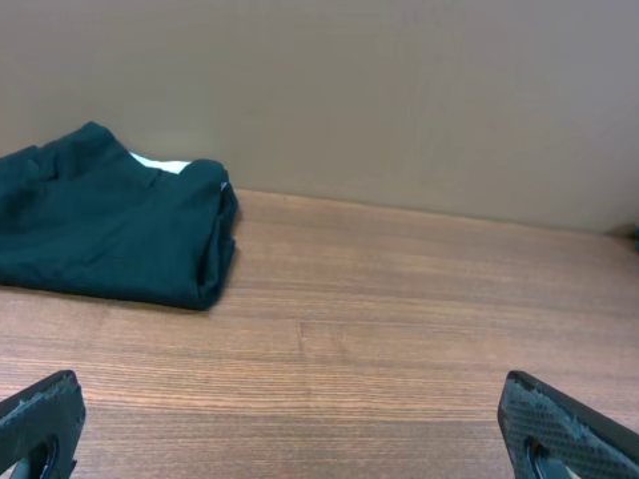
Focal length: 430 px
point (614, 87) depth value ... 24.3 inches.
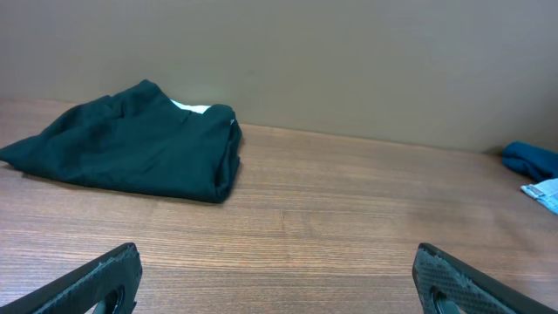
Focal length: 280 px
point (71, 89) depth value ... 21.7 inches.
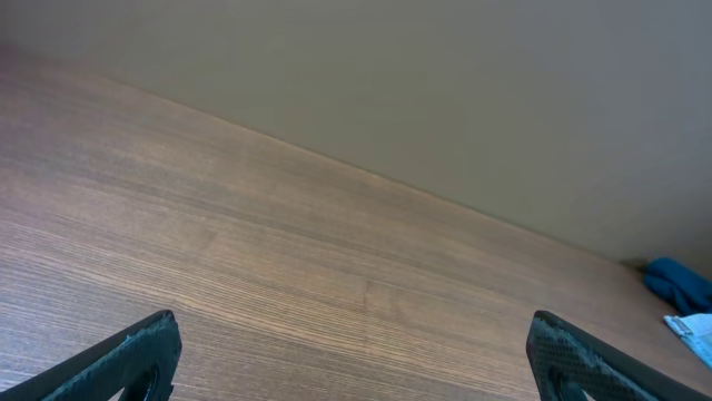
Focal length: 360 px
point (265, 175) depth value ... 19.6 inches.
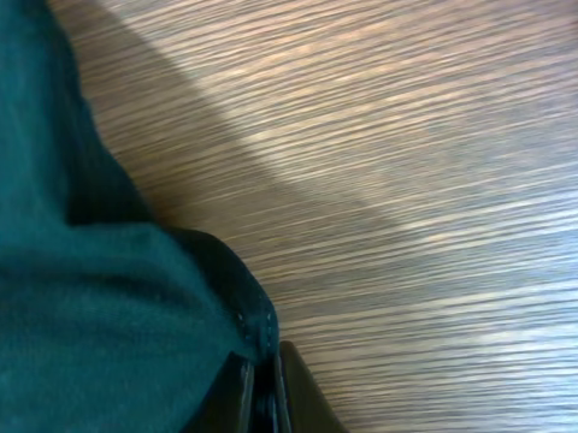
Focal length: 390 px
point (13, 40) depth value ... 6.4 inches.
